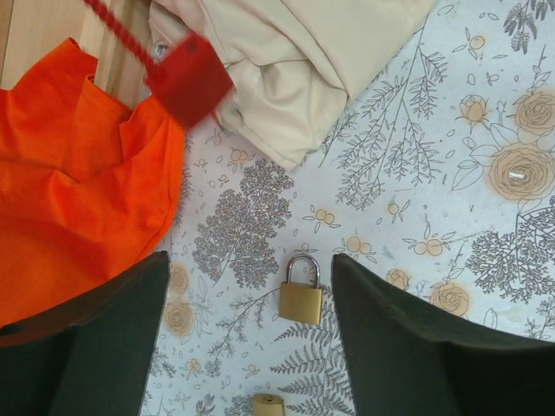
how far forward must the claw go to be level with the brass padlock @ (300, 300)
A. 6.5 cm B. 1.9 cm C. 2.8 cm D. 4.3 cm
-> A
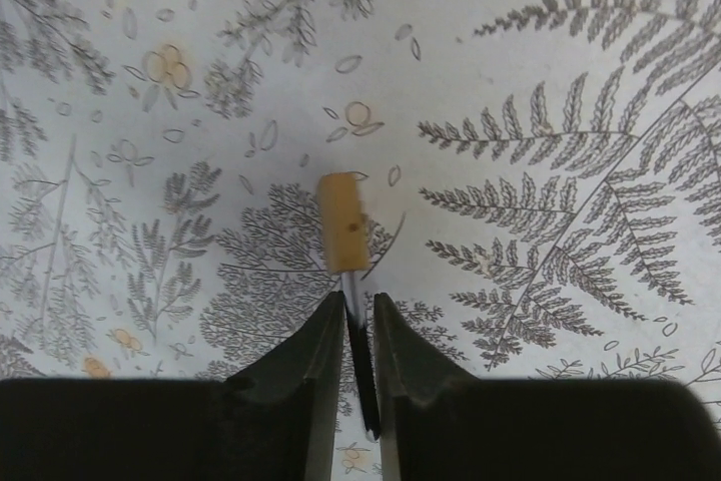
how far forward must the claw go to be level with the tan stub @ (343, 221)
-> 1.1 cm
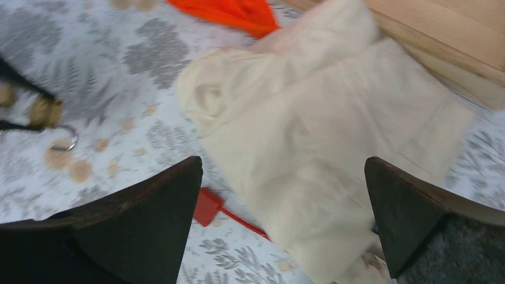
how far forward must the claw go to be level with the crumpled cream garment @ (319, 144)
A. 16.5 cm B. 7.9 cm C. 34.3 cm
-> B
